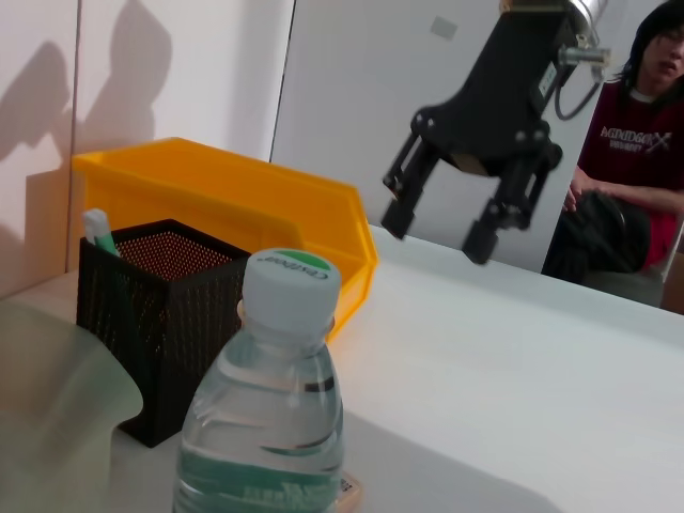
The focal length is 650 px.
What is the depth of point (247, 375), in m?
0.211
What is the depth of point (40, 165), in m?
0.511
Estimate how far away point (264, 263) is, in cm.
20.9
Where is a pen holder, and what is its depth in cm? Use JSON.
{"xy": [160, 304], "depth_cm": 34.9}
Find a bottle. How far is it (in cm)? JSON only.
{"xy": [262, 448], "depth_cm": 21.1}
